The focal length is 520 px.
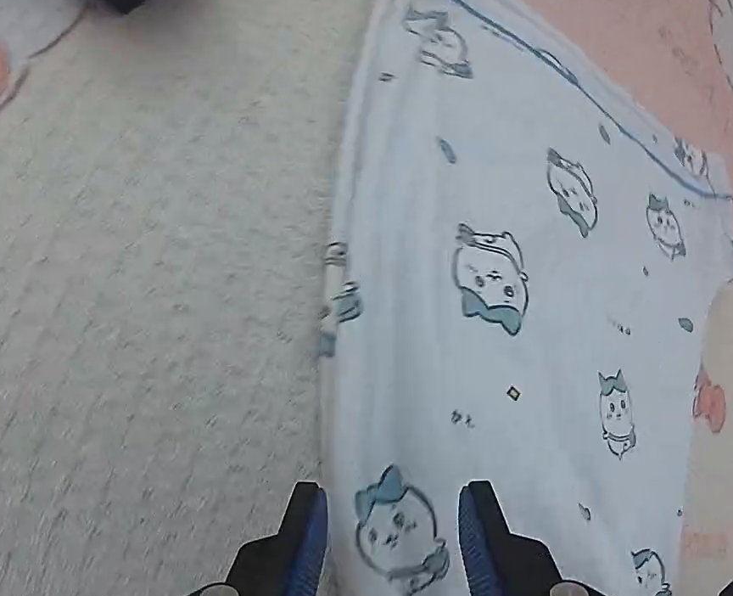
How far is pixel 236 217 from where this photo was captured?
0.148 m

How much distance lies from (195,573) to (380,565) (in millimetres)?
52

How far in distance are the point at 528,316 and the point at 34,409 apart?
0.162 m

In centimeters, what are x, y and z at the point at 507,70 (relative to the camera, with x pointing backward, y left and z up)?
(-21.9, -6.3, 10.6)

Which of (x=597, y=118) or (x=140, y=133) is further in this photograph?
(x=597, y=118)

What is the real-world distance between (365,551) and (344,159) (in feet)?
0.398

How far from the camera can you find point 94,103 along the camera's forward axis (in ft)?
0.446

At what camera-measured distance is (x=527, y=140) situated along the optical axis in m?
0.212

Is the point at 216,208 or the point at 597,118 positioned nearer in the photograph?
the point at 216,208

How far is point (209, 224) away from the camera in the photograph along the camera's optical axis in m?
0.144

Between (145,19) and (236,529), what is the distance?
0.165 m

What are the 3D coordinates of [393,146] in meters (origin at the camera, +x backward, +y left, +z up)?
(-0.174, -0.009, 0.052)

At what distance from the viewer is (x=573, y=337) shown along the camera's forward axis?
19.5cm

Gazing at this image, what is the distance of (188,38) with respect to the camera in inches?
6.04

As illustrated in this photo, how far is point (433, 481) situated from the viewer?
0.145m

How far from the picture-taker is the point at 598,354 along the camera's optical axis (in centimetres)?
20.2

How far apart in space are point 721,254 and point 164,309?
0.335 meters

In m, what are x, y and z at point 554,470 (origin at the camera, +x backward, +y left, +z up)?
(-0.169, -0.066, -0.060)

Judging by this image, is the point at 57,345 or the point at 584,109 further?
the point at 584,109

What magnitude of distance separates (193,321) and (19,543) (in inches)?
3.02

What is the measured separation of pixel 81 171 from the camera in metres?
0.130
